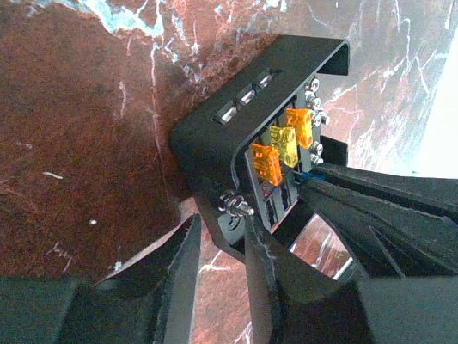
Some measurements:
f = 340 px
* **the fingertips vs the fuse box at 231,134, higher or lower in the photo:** Lower.
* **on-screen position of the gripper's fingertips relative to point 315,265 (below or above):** Above.
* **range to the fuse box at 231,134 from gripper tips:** 4.8 cm.
